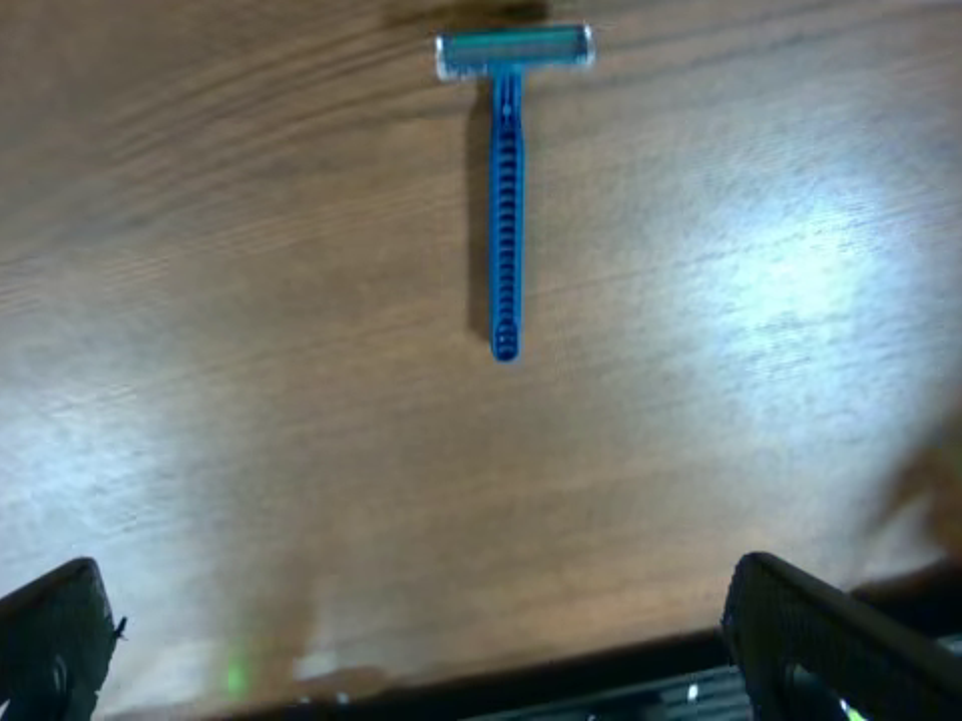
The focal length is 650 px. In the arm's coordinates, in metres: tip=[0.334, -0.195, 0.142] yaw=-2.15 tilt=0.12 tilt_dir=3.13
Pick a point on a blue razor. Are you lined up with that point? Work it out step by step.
Blue razor: at (498, 53)
Going straight down, the gripper lands at: (396, 225)
Error right in the image: about 0.029 m
Error up in the image: about 0.056 m
Image right, in the arm's axes = (cos(yaw), sin(yaw)) = (cos(-2.15), sin(-2.15)) = (-0.547, -0.837)
Image up, in the arm's axes = (-sin(yaw), cos(yaw)) = (0.837, -0.547)
Move = error right * image right + error up * image up = 0.029 * (-0.547, -0.837) + 0.056 * (0.837, -0.547) = (0.031, -0.055) m
Target = tip + move = (0.334, -0.195) + (0.031, -0.055) = (0.365, -0.250) m
Distance to move = sqrt(0.031^2 + (-0.055)^2) = 0.063 m
Lined up (within 0.02 m)? 0.063 >= 0.02, so no
